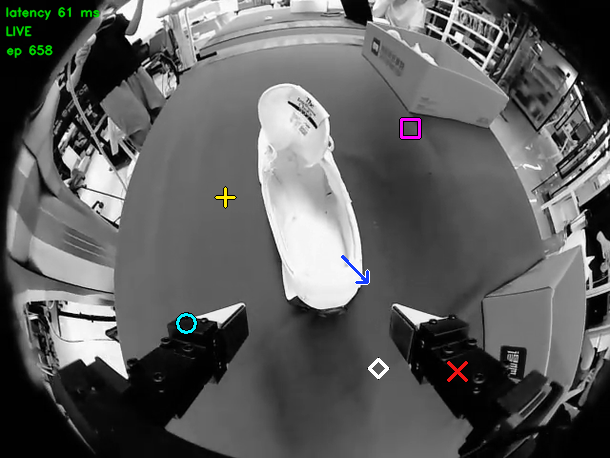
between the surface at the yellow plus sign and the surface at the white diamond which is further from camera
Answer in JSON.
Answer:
{"result": "surface at the yellow plus sign"}
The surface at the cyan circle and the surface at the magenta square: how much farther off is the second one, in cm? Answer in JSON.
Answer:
{"result_cm": 26.4}
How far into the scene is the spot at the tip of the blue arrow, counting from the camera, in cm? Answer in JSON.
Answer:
{"result_cm": 24.3}
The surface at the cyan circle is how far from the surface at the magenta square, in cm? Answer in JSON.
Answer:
{"result_cm": 44.0}
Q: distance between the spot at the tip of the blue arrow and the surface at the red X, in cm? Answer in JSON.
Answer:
{"result_cm": 20.1}
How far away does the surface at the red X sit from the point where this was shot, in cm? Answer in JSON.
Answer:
{"result_cm": 4.3}
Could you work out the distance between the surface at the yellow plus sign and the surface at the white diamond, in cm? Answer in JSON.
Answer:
{"result_cm": 32.5}
